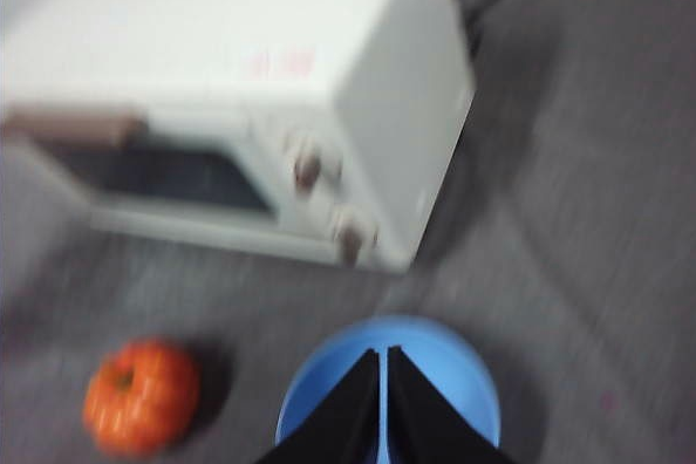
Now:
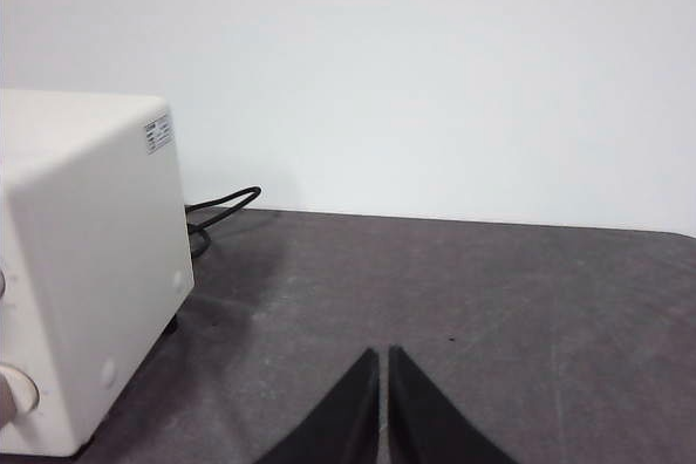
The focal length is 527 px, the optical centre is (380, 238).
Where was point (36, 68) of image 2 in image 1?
out of view
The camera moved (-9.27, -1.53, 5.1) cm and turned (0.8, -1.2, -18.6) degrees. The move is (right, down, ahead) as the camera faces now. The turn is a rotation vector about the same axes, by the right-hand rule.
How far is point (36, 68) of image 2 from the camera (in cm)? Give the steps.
Match in image 1: out of view, so can't triangulate
Depth ≈ 65.7 cm
